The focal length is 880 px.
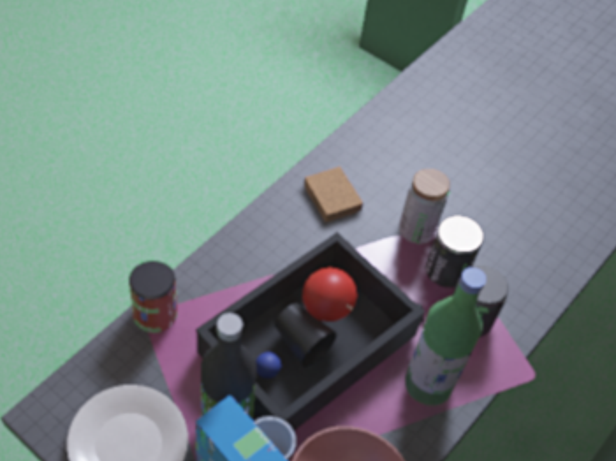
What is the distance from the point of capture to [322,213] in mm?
1580

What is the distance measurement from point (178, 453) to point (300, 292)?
0.351m

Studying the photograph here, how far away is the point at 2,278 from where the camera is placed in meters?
2.421

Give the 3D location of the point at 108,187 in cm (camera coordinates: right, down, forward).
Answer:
(-61.5, -13.3, 265.2)

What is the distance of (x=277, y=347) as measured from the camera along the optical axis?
1.416 metres

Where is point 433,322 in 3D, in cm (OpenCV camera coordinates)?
(17.3, 12.9, 124.2)

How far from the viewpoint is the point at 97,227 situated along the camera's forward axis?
8.388 ft

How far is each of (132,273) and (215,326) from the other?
15.3 cm

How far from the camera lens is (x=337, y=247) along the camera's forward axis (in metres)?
1.479

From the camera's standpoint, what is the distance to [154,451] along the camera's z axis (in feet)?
4.232

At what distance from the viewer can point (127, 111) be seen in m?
2.850

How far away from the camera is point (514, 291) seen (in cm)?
152.8

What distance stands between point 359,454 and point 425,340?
0.651 feet

